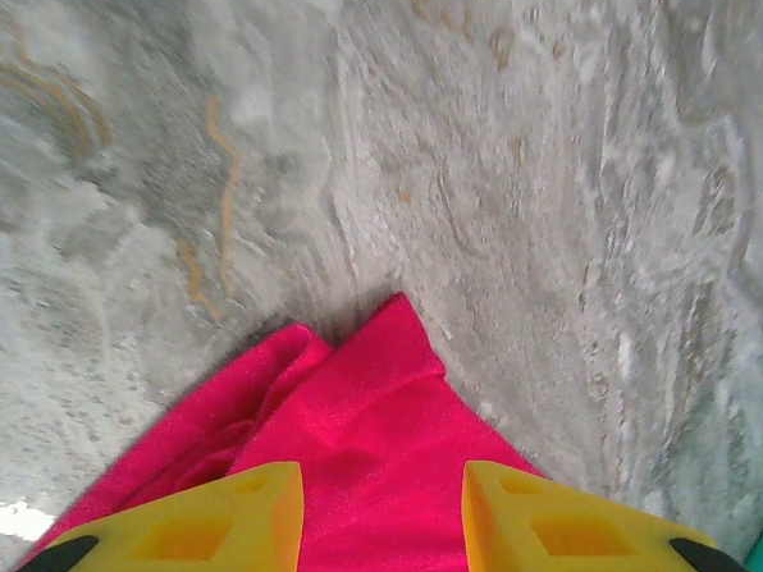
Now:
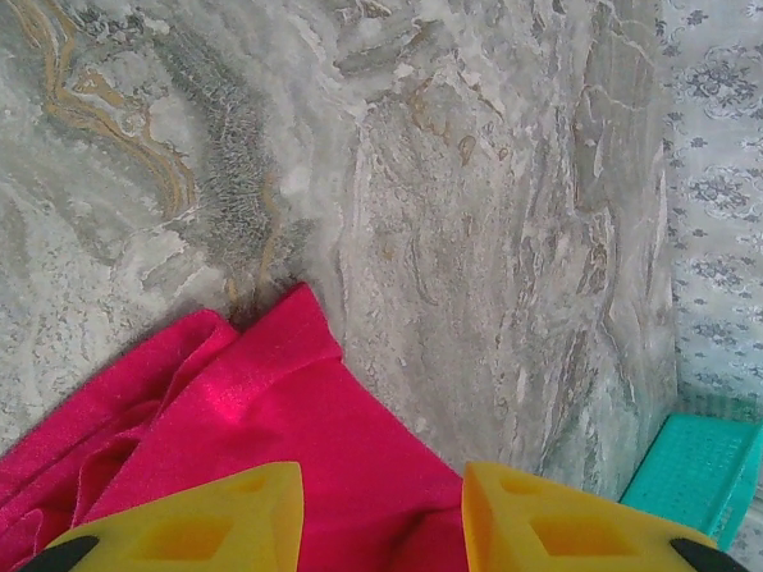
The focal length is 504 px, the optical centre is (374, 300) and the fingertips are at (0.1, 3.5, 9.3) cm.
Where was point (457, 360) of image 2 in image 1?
[526, 328]
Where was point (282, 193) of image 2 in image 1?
[234, 123]
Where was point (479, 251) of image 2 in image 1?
[539, 185]
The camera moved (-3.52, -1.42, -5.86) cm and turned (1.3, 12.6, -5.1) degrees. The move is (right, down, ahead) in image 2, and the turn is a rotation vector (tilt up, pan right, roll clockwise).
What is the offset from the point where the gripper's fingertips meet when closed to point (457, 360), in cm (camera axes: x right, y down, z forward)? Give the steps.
In image 1: (526, 328)
Lens distortion: small
With the camera's turn undone = (526, 328) rotated by (-1.3, -12.6, 5.1) degrees = (408, 346)
Disparity in x = 408 - 457 = -49 px
Pixels from centre = 408 - 374 = 34 px
Depth = (focal length × move right - pixels from centre × move ahead) / disparity = (504 × (-3.52) - 34 × (-5.86)) / (-49) = (-1774.08 - (-199.24)) / (-49) = -1574.84 / (-49) = 32.1 cm
Right of the camera = (x - centre x) × depth / focal length = (457 - 374) × 32.1 / 504 = 5.3 cm
Down from the camera = (y - centre y) × depth / focal length = (360 - 300) × 32.1 / 504 = 3.8 cm
Offset = (right, down, depth) - fingertips = (5.3, 3.8, 32.1) - (0.1, 3.5, 9.3) = (5.2, 0.3, 22.8) cm
If I closed now, would that point be between the fingertips? no
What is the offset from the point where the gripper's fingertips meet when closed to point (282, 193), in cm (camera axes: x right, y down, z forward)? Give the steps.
In image 1: (234, 123)
Lens distortion: small
With the camera's turn undone = (234, 123) rotated by (-1.3, -12.6, 5.1) degrees = (125, 103)
Disparity in x = 125 - 282 = -157 px
Pixels from centre = 125 - 374 = -249 px
Depth = (focal length × move right - pixels from centre × move ahead) / disparity = (504 × (-3.52) - (-249) × (-5.86)) / (-157) = (-1774.08 - 1459.14) / (-157) = -3233.22 / (-157) = 20.6 cm
Right of the camera = (x - centre x) × depth / focal length = (282 - 374) × 20.6 / 504 = -3.8 cm
Down from the camera = (y - centre y) × depth / focal length = (193 - 300) × 20.6 / 504 = -4.4 cm
Offset = (right, down, depth) - fingertips = (-3.8, -4.4, 20.6) - (0.1, 3.5, 9.3) = (-3.9, -7.9, 11.3) cm
If I closed now, would that point be between the fingertips? no
